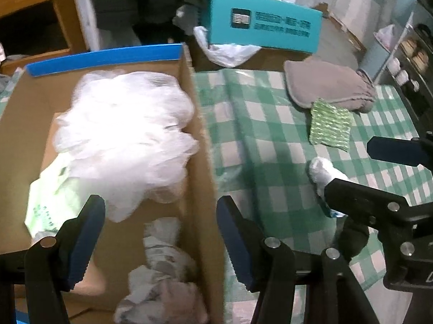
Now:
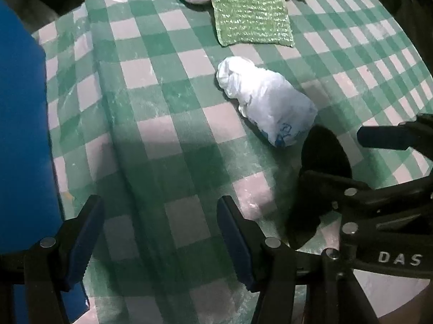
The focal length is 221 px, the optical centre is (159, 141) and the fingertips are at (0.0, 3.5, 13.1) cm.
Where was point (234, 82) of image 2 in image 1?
[321, 174]
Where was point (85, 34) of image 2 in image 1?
[226, 103]
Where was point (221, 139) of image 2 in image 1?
[306, 207]
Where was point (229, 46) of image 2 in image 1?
[314, 144]
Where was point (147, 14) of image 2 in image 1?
[269, 103]
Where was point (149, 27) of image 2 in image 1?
[270, 115]
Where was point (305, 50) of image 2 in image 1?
[353, 155]
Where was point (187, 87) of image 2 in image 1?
[292, 170]
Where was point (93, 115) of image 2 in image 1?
[237, 174]
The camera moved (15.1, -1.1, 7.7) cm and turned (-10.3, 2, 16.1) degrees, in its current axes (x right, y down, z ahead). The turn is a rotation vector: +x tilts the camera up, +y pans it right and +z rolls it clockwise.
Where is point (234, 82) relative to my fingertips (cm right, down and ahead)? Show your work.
In image 1: (321, 174)
Lens distortion: too large to triangulate
Depth ≈ 17.0 cm
Right of the camera ≈ 6.2 cm
Down from the camera ≈ -4.8 cm
From the fingertips = (right, down, depth) - fingertips = (6.2, -4.8, 17.0) - (0.0, 3.5, 13.1) = (6.2, -8.3, 3.9) cm
Would the fingertips close on that exact spot? no
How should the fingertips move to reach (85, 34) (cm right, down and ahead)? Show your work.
In image 1: (226, 103)
Lens distortion: too large to triangulate
Depth ≈ 22.9 cm
Right of the camera ≈ -8.7 cm
Down from the camera ≈ -12.7 cm
From the fingertips = (right, down, depth) - fingertips = (-8.7, -12.7, 22.9) - (0.0, 3.5, 13.1) = (-8.7, -16.2, 9.8) cm
Would the fingertips close on that exact spot? no
